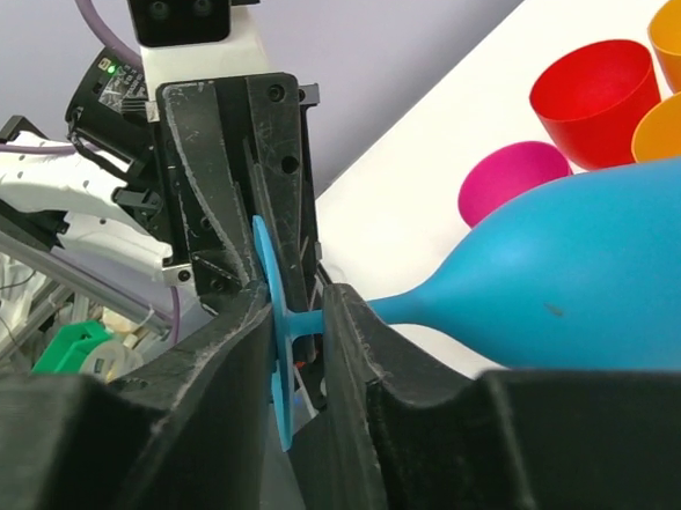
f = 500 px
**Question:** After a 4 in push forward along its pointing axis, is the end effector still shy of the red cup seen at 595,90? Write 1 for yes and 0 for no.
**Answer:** 1

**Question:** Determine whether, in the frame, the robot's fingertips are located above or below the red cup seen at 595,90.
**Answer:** below

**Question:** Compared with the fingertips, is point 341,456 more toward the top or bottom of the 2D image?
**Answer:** bottom

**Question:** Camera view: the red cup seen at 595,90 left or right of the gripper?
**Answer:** right

